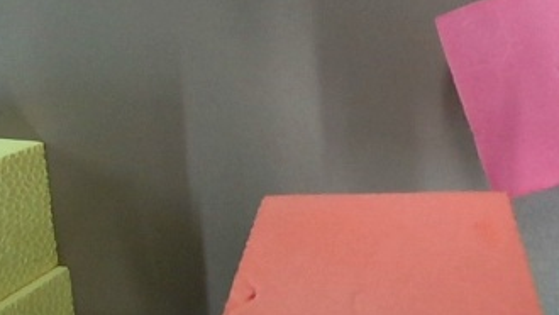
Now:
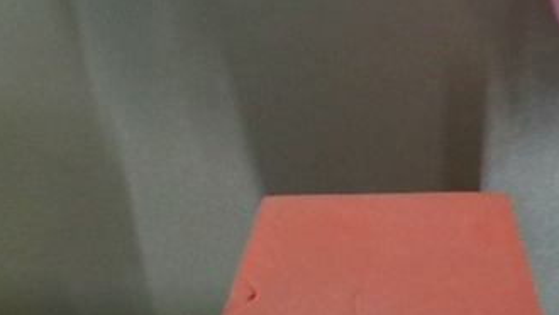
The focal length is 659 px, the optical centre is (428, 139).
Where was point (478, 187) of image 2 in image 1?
hidden
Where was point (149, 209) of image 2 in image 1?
[216, 260]
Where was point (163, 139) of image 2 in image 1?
[230, 210]
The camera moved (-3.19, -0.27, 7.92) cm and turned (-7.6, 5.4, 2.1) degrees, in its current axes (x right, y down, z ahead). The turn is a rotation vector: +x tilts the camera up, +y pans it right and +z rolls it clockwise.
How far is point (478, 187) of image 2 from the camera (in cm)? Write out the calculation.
Same point in image 1: hidden, so can't triangulate
Estimated depth ≈ 20.0 cm
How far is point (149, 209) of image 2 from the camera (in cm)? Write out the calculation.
Same point in image 1: (216, 260)
Lens distortion: small
Without the rotation = (216, 260) rotated by (7.6, -5.4, -2.1) degrees = (152, 183)
Disparity in y = 183 - 209 = -26 px
Pixels from centre = 183 - 139 = 44 px
Depth = (focal length * move down - pixels from centre * move ahead) / disparity = (659 * (-0.27) - 44 * 7.92) / (-26) = (-177.93 - 348.48) / (-26) = -526.41 / (-26) = 20.2 cm
